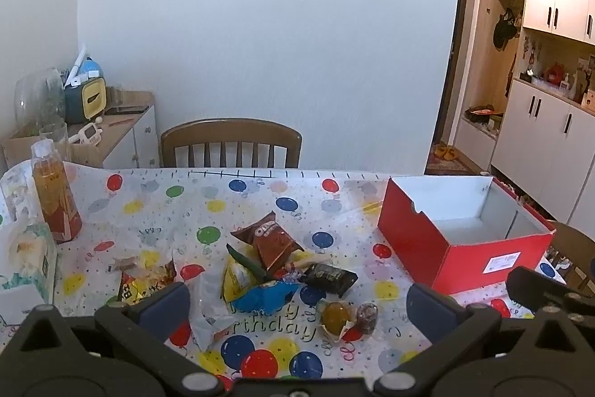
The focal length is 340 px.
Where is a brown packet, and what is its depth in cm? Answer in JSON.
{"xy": [273, 245], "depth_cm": 50.2}
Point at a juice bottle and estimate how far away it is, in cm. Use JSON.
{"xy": [58, 206], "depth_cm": 45.9}
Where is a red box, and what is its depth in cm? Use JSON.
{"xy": [458, 234], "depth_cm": 62.0}
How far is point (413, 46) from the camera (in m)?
1.25
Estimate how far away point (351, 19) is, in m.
1.17
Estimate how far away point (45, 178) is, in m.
0.43
